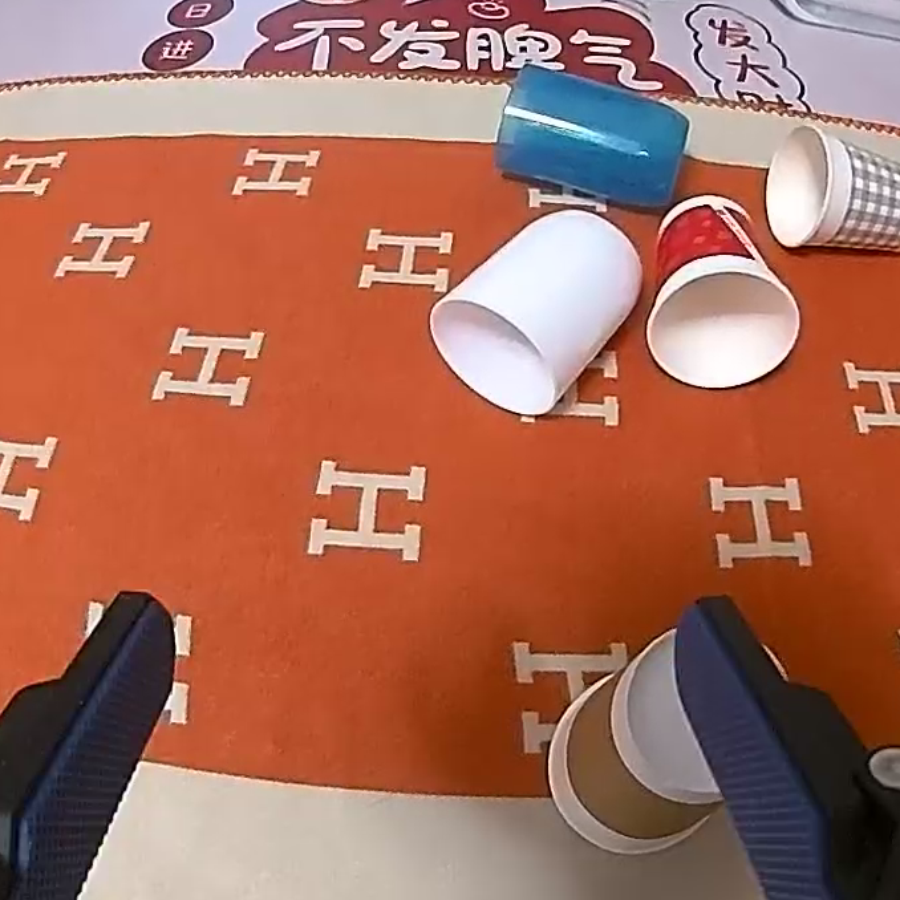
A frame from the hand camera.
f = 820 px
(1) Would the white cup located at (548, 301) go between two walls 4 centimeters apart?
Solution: no
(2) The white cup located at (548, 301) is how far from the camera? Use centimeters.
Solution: 35.6
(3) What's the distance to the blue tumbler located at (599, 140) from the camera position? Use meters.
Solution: 0.441
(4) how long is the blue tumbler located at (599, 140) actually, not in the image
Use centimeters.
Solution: 10.5
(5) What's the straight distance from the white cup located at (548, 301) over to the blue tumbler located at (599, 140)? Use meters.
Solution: 0.139
